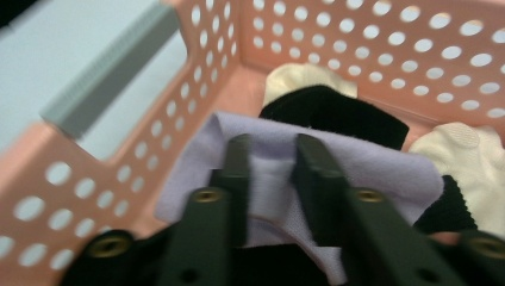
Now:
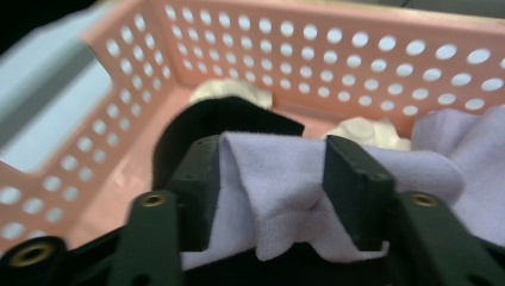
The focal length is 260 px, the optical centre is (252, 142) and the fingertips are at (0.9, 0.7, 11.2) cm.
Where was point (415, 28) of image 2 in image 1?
out of view
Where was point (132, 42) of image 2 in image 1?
[213, 10]
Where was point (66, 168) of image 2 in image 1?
[137, 156]
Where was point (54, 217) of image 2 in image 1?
[121, 210]
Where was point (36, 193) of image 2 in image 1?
[108, 185]
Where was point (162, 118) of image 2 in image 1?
[225, 101]
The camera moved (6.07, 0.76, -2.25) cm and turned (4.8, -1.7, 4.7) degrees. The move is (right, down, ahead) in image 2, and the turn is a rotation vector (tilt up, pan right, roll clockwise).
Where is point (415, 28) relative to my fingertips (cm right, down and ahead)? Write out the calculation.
Match in image 1: out of view, so can't triangulate
Estimated depth: about 13.5 cm
Right of the camera: about 8.6 cm
Down from the camera: about -6.0 cm
From the fingertips = (right, down, depth) - fingertips = (8.6, -6.0, 13.5) - (0.9, 0.7, 11.2) = (7.7, -6.7, 2.3) cm
Between the fingers? no
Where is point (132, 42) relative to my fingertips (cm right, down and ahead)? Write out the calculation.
Match in image 1: (213, 10)
Lens distortion: small
Without the rotation = (213, 10) rotated by (-4.8, 1.7, -4.7) degrees = (213, 40)
Parallax in x = 213 - 132 = 81 px
Pixels from centre = 213 - 252 = -39 px
Depth = (focal length * move right - pixels from centre * move ahead) / parallax = (260 * 6.07 - (-39) * (-2.25)) / 81 = (1578.2 - 87.75) / 81 = 1490.45 / 81 = 18.4 cm
Right of the camera = (x - centre x) * depth / focal length = (132 - 252) * 18.4 / 260 = -8.5 cm
Down from the camera = (y - centre y) * depth / focal length = (42 - 142) * 18.4 / 260 = -7.1 cm
From the fingertips = (right, down, depth) - fingertips = (-8.5, -7.1, 18.4) - (0.9, 0.7, 11.2) = (-9.4, -7.8, 7.2) cm
Between the fingers? no
